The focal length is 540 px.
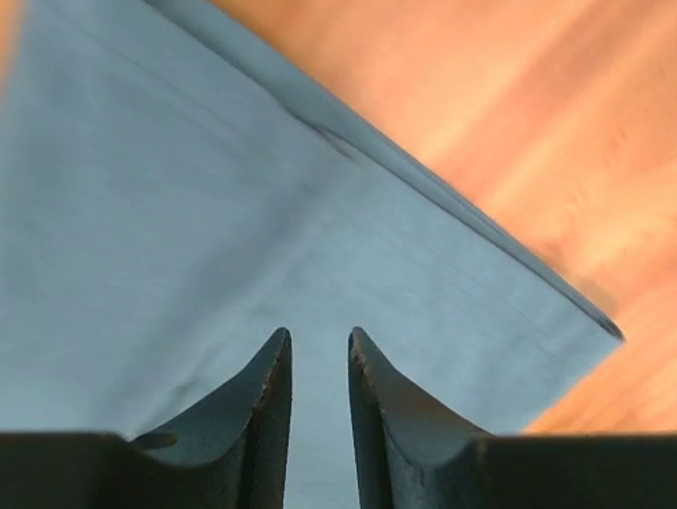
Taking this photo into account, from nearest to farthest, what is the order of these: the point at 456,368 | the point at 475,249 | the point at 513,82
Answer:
the point at 513,82, the point at 475,249, the point at 456,368

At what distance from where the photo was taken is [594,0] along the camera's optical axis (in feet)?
0.577

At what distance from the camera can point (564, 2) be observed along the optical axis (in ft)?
0.576

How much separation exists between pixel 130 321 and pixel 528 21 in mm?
180

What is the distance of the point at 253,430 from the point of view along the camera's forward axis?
80 mm

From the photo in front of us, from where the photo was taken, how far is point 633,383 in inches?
9.38

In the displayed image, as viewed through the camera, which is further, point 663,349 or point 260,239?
point 663,349

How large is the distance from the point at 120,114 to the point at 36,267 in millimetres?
69

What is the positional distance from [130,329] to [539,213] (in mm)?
165

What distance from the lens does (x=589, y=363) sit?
23.2cm

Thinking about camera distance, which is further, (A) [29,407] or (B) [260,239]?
(A) [29,407]

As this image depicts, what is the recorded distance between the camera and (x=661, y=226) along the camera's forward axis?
0.684 feet

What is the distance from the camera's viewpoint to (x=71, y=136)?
0.594 ft

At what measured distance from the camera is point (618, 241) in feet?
0.689

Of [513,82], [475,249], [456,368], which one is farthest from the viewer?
[456,368]

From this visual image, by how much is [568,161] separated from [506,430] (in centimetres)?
12.4

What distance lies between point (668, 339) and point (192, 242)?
20.2cm

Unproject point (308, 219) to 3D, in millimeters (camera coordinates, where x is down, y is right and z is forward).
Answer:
(-13, -11, 198)

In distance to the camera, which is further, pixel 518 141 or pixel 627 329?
pixel 627 329

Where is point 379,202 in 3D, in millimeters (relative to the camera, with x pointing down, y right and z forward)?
(-19, 15, 198)

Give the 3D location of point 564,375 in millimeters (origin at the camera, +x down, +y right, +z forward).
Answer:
(53, 99, 233)

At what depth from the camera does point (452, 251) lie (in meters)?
0.206

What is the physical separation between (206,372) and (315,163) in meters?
0.098
